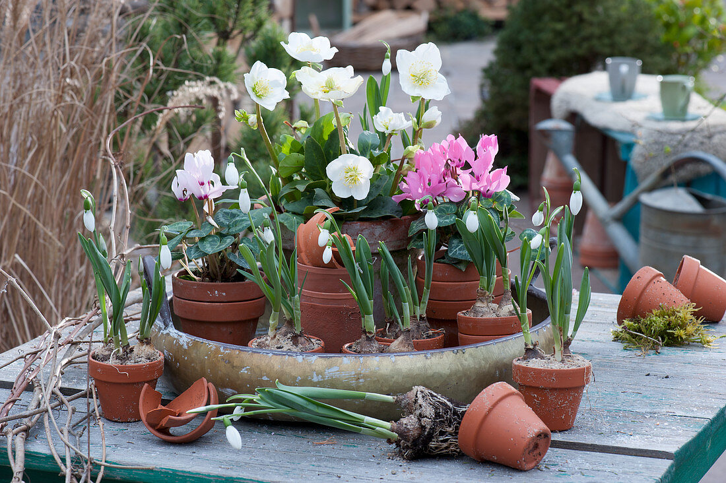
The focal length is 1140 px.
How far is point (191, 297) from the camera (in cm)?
114.7
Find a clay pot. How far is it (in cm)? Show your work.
Location: (503, 429)
Endpoints: (469, 408), (544, 454)
Size in the image = √((544 − 469)² + (454 − 408)²) = 88 px
Real size ≈ 7.5 cm
Distance = focal length × real size ÷ size in the image = 1140 × 7.5 ÷ 88 = 97.2 cm
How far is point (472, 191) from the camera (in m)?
1.15
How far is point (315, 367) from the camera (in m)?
1.03
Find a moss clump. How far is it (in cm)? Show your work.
Location: (664, 330)
Endpoints: (612, 334), (710, 329)
Size in the image = √((710 − 612)² + (334 − 329)²) = 98 px
Real size ≈ 10.9 cm
Distance = focal length × real size ÷ size in the image = 1140 × 10.9 ÷ 98 = 126.8 cm
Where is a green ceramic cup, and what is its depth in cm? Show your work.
Location: (675, 95)
Endpoints: (674, 120), (676, 76)
Size in the image = √((676 − 674)² + (120 − 76)²) = 44 px
Real size ≈ 10.5 cm
Distance = focal length × real size ÷ size in the image = 1140 × 10.5 ÷ 44 = 272.0 cm
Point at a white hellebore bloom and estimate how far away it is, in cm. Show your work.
Location: (329, 83)
Endpoints: (297, 80), (362, 83)
Size in the image = √((362 − 297)² + (83 − 80)²) = 65 px
Real size ≈ 6.3 cm
Distance = focal length × real size ÷ size in the image = 1140 × 6.3 ÷ 65 = 110.5 cm
